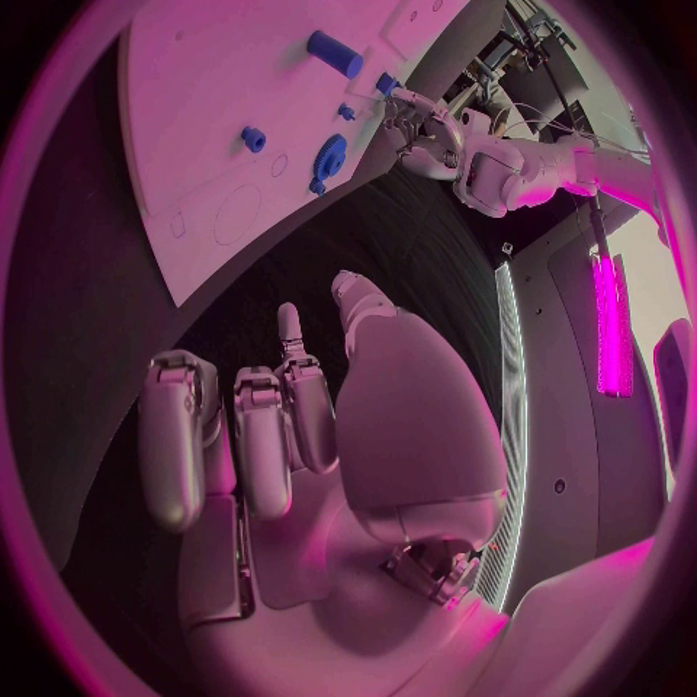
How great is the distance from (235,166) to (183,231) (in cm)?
6.3

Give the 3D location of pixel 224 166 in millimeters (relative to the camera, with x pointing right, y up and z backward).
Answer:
(-96, 118, -116)

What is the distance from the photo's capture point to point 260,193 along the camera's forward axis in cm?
18.3

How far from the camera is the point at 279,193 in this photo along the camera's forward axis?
0.21 metres

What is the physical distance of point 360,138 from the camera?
269 mm

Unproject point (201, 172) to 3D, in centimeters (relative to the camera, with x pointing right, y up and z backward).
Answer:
(-10.5, 10.4, -10.0)

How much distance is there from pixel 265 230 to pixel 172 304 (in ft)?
0.49

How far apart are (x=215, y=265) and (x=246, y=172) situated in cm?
10.0

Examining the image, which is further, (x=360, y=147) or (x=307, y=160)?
(x=360, y=147)

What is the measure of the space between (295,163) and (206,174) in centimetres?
12.1

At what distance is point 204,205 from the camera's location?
12.6 cm

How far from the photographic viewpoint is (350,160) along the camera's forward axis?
0.31 metres

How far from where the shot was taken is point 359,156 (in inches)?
12.92

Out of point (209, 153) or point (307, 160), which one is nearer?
point (209, 153)

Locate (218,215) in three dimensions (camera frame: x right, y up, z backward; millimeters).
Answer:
(-120, 103, -151)

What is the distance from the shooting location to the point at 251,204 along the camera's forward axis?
18.4 centimetres

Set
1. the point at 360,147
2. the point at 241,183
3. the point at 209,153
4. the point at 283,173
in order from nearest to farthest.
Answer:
the point at 209,153, the point at 241,183, the point at 283,173, the point at 360,147

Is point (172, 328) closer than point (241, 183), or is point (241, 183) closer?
point (241, 183)

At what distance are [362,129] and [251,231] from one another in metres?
0.23

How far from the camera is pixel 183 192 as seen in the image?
98mm

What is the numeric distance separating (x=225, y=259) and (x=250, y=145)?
141 mm

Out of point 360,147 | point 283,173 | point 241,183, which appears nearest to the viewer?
point 241,183

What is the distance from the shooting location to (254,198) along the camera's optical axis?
0.593 ft
